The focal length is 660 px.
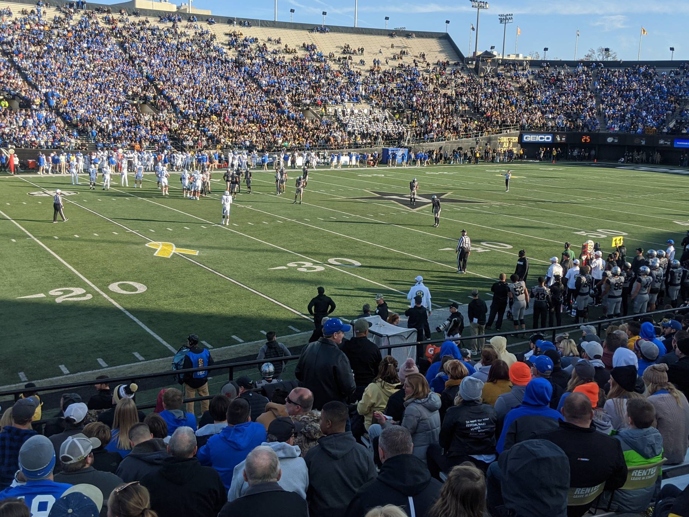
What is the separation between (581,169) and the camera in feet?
191

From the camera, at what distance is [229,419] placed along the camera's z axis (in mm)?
5212

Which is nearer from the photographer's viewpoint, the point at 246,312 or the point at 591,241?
the point at 246,312

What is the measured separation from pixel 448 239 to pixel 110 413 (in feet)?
60.3

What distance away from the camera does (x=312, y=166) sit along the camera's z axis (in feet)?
175

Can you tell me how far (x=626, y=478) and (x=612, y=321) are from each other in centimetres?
703

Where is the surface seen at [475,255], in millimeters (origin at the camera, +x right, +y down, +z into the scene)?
(4356, -92, 21836)

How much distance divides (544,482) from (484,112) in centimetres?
7214

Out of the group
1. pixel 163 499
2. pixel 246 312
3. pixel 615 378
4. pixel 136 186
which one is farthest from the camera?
pixel 136 186

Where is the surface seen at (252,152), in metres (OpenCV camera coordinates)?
(-7.57, -8.80, 54.13)

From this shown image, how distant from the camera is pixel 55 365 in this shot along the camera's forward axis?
491 inches

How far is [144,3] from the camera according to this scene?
76372 millimetres

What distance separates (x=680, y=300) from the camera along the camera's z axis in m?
18.0

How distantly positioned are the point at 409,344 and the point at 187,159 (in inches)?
1625

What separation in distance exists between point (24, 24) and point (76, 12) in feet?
22.0

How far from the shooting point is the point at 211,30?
69747 mm

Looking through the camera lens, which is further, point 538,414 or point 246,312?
point 246,312

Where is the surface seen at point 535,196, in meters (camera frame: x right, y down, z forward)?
(10.91, -3.52, 37.21)

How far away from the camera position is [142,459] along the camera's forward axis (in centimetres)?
461

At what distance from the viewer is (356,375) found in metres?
8.59

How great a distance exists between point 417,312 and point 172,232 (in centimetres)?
1475

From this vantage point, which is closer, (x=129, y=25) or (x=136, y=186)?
(x=136, y=186)

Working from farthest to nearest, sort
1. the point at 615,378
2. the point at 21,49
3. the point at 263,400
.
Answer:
the point at 21,49 > the point at 263,400 > the point at 615,378
